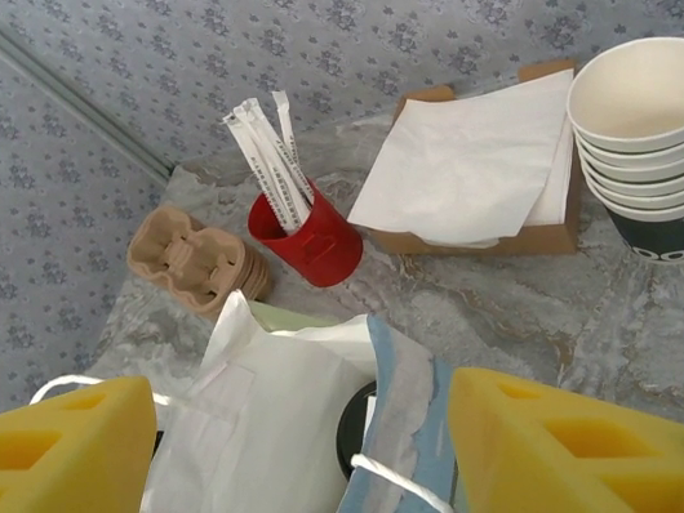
Operator question: is the napkin box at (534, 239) to the gripper's left in this view? Reply YES or NO.
NO
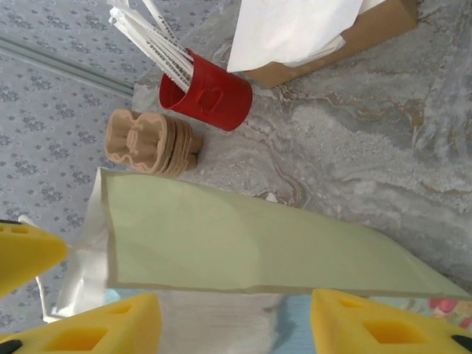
Operator question: is the red cup to the gripper's left in this view? Reply YES or NO.
YES
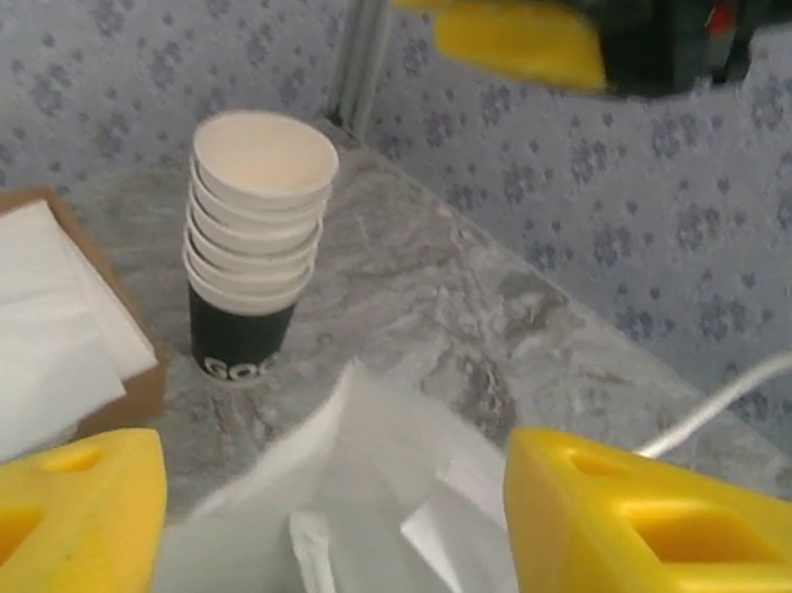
Operator question: is the brown cardboard carrier to the gripper's left in this view? Reply YES or NO.
YES
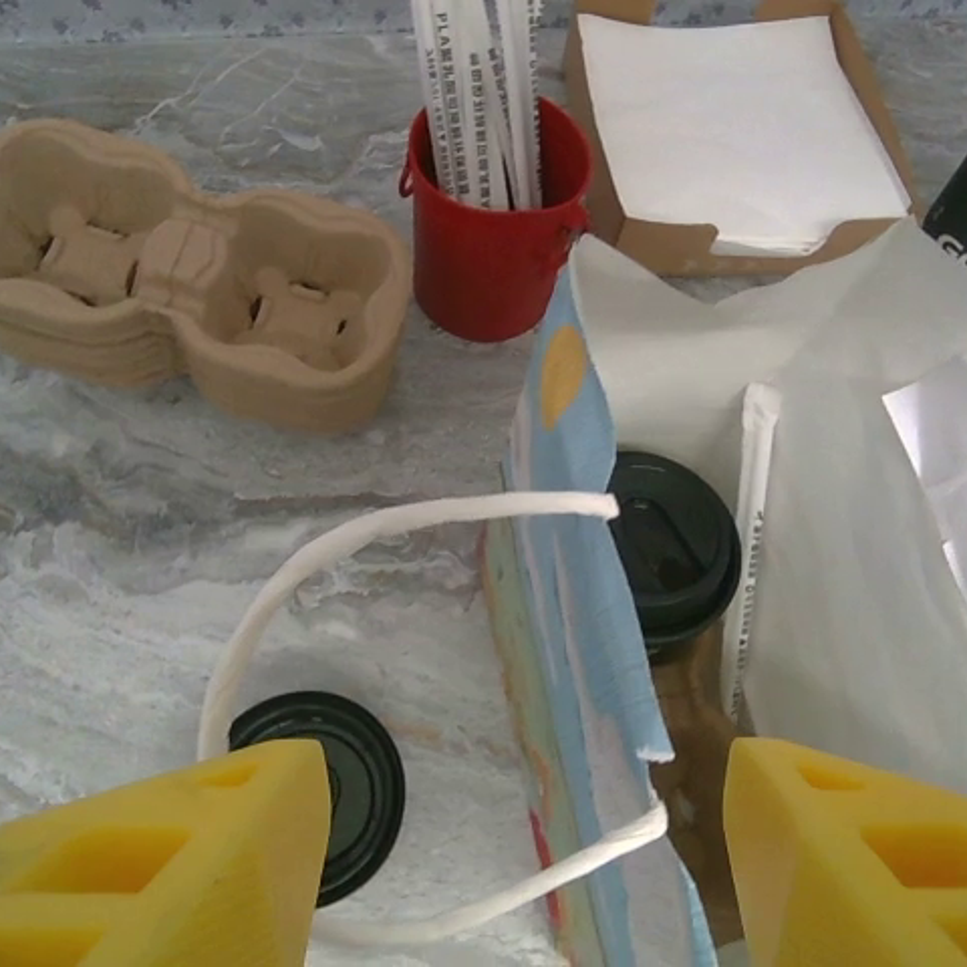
Operator question: is the paper bag at (901, 655) to the gripper's left in this view? Reply YES or NO.
NO
